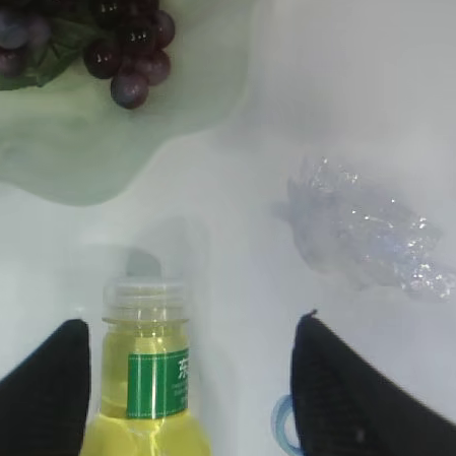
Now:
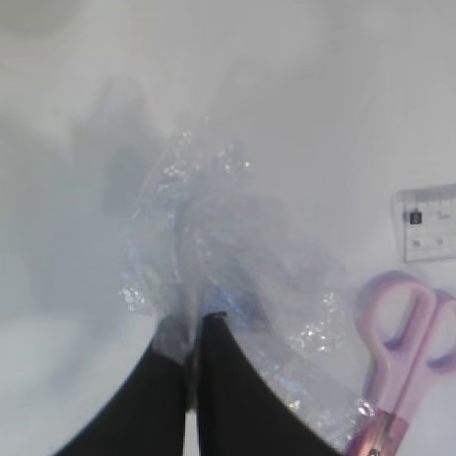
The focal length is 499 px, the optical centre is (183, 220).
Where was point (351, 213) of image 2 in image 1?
out of view
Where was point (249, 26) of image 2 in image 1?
[375, 59]
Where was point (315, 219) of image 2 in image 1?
[440, 176]
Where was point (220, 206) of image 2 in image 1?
[376, 176]
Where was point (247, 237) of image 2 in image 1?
[397, 194]
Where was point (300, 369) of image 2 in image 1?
[446, 277]
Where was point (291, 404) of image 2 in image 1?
[445, 301]
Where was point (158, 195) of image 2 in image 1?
[335, 175]
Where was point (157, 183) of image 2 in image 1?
[333, 168]
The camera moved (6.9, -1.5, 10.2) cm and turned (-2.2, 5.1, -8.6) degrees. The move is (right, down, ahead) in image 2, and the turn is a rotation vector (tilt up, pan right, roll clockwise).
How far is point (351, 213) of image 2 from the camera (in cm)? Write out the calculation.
Same point in image 1: out of view, so can't triangulate
Depth by eye ~ 18.6 cm
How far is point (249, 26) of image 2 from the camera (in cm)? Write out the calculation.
Same point in image 1: (375, 59)
Lens distortion: small
Without the rotation = (375, 59) rotated by (2.2, -5.1, 8.6) degrees = (350, 70)
Parallax in x = 350 - 249 = 101 px
Pixels from centre = 350 - 183 = 167 px
Depth = (focal length * move right - pixels from centre * move ahead) / parallax = (499 * 6.9 - 167 * 10.2) / 101 = (3443.1 - 1703.4) / 101 = 1739.7 / 101 = 17.2 cm
